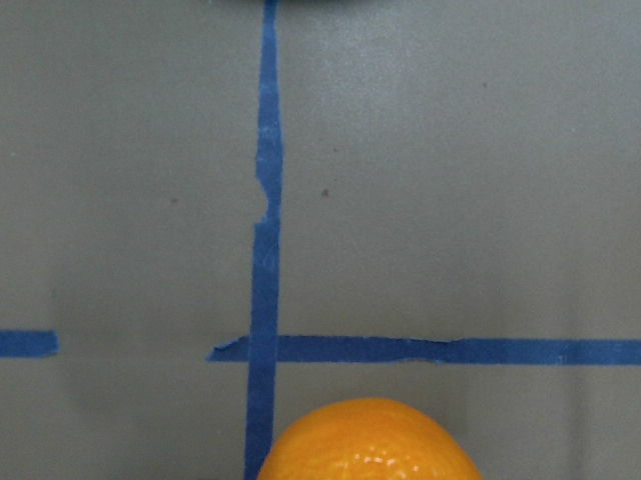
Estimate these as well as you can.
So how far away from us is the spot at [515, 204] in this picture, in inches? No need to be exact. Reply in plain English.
In camera coordinates, the spot at [515, 204] has a depth of 7 in.
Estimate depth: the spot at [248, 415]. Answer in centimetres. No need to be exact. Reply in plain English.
The spot at [248, 415] is at a depth of 17 cm.
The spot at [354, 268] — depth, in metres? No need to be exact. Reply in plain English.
The z-distance from the camera to the spot at [354, 268] is 0.17 m.
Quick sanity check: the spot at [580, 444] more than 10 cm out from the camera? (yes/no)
yes
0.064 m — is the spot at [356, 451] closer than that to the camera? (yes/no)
no
